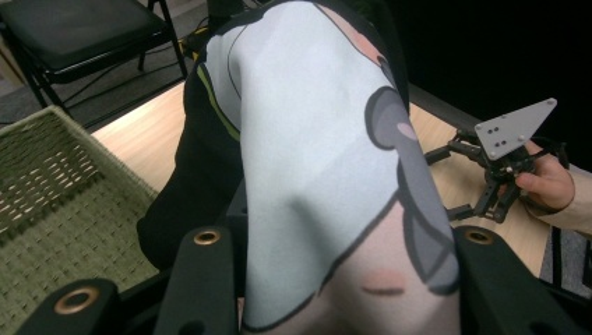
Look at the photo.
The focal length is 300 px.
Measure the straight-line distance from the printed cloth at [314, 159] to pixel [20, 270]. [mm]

The distance of the printed cloth at [314, 159] from pixel [20, 270] is about 403mm.

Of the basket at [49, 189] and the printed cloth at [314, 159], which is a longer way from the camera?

Comparing the basket at [49, 189] with the printed cloth at [314, 159], the object at greater depth is the basket.

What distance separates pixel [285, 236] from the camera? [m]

Looking through the camera, pixel [285, 236] is about 0.060m away.

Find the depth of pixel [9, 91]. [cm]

The camera is separated from pixel [9, 91] by 130.8cm.

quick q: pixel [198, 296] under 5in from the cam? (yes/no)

Yes.

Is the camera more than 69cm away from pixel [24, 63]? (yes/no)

Yes.

